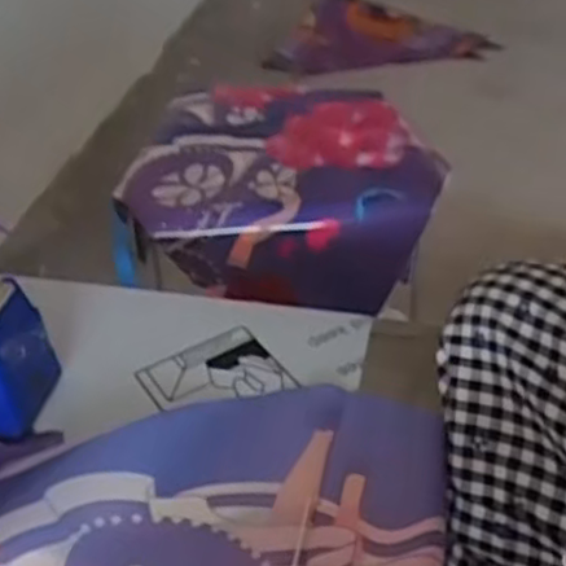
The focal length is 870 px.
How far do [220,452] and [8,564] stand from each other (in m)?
0.153

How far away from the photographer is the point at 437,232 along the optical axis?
155.2 cm

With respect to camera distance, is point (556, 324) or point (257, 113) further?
point (257, 113)

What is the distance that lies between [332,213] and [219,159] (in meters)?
0.157

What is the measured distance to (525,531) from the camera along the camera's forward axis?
0.511m

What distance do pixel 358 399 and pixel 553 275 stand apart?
6.02 inches

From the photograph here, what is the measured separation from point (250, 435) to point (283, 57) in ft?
7.587

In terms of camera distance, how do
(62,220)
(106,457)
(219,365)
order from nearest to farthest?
(106,457) < (219,365) < (62,220)

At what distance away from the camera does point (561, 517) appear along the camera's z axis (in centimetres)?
49.7

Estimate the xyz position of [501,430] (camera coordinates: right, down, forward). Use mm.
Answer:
(136, 91, 532)

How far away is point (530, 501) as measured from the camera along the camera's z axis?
510 millimetres

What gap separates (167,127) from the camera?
1.063 metres

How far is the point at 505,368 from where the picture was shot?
1.733ft

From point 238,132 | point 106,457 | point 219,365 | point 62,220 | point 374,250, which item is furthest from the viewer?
point 62,220

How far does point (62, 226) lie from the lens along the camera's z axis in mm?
1830

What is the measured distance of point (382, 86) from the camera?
103.93 inches

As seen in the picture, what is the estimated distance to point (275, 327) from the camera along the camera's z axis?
668 millimetres

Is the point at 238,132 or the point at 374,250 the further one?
the point at 238,132

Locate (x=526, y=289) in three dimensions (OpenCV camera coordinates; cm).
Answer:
(15.3, 0.4, 54.4)

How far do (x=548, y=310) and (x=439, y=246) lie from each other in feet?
3.467

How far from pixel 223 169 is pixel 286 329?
34.3cm

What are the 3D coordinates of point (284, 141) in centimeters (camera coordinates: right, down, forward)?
(0.2, -16.4, 101.2)

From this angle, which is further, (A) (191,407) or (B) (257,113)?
(B) (257,113)
